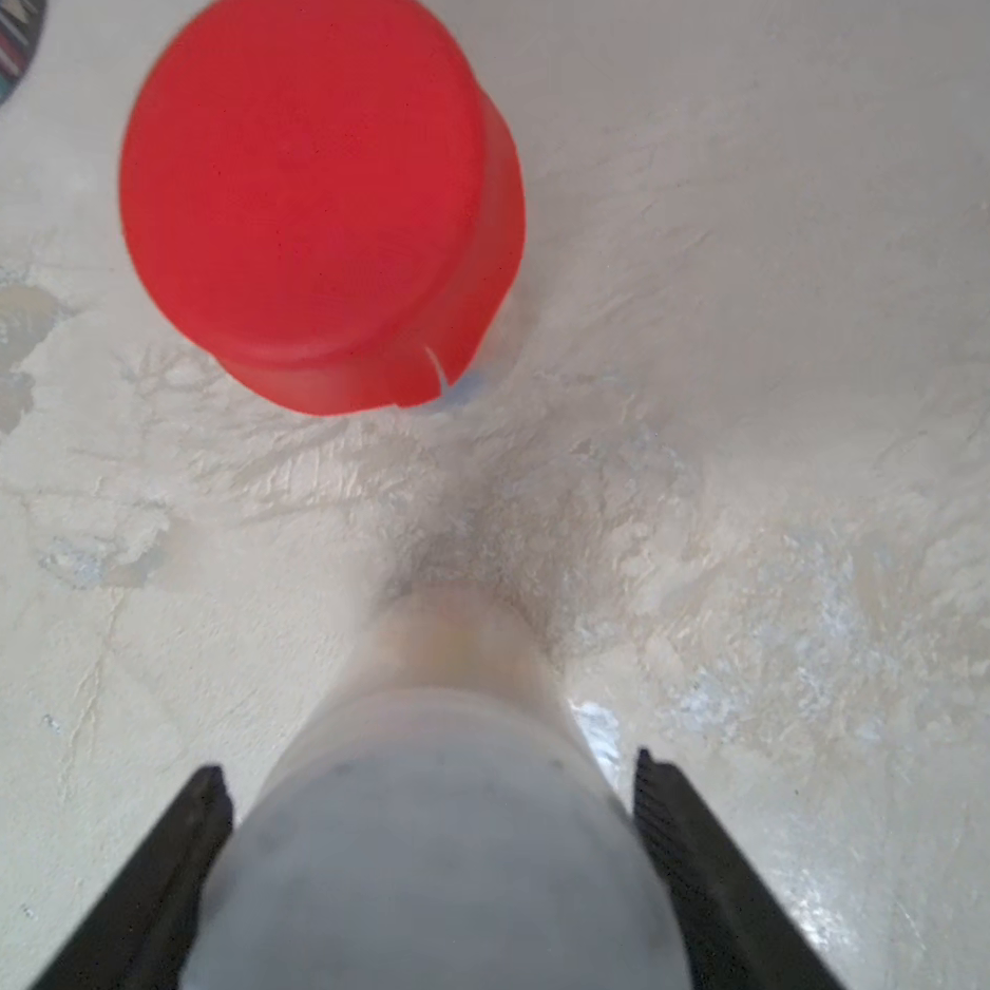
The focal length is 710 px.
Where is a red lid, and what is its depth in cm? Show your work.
Location: (320, 191)
Edges: (162, 52), (488, 326)
Apparent span = √((488 − 162)² + (326 − 52)²) = 426 px
Actual span ≈ 7.5 cm
Distance from the camera = focal length × actual span / apparent span = 710 × 7.5 / 426 = 12.5 cm
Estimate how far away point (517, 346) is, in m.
0.21
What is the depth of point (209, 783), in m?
0.09
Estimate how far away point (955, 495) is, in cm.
19.3
